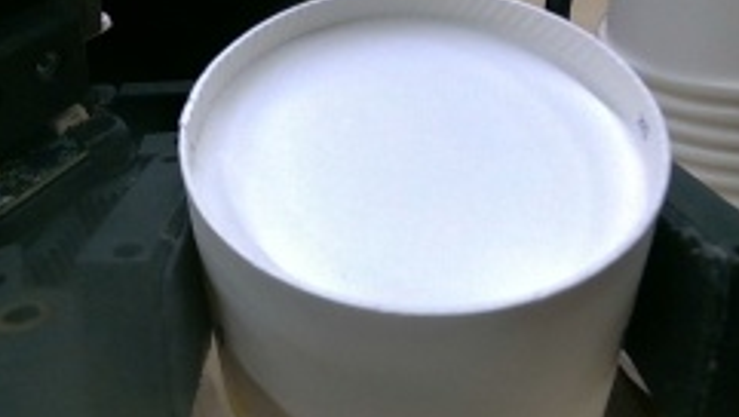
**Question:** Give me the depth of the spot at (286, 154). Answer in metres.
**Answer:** 0.080 m

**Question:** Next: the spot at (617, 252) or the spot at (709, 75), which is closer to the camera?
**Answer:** The spot at (617, 252)

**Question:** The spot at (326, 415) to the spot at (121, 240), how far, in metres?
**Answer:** 0.030 m

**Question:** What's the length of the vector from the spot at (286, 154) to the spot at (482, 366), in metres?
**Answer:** 0.033 m

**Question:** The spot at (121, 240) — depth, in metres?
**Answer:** 0.074 m

